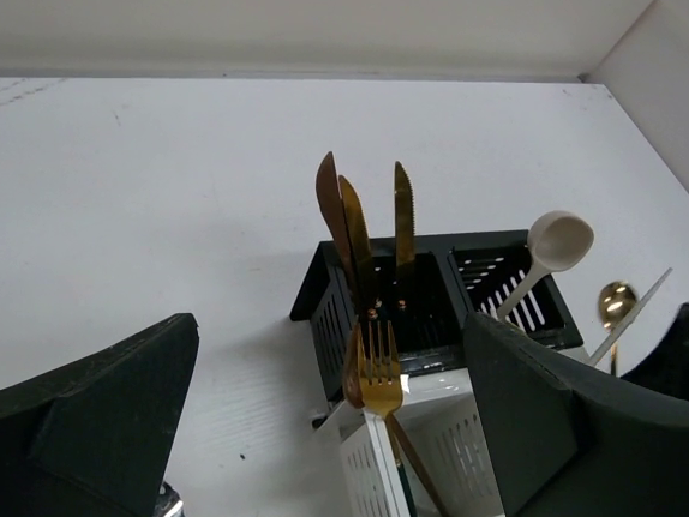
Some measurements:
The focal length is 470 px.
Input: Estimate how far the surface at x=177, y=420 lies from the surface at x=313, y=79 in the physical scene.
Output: 0.577 m
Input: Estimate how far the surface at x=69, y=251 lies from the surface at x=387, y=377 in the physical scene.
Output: 0.318 m
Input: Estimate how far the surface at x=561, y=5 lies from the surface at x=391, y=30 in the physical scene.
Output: 0.270 m
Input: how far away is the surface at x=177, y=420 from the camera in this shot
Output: 0.130 m
